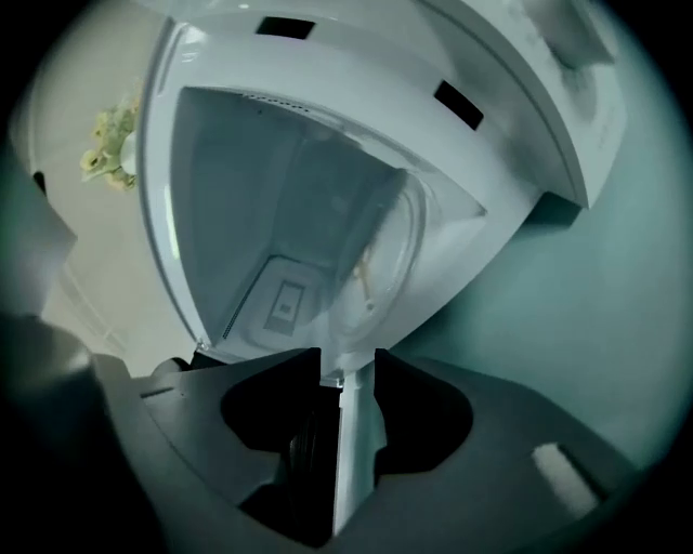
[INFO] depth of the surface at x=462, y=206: 8.2 centimeters
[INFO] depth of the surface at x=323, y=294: 36.7 centimeters
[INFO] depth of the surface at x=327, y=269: 42.0 centimeters
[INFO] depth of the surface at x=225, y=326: 21.3 centimeters
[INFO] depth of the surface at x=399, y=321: 14.0 centimeters
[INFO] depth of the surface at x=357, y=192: 31.1 centimeters
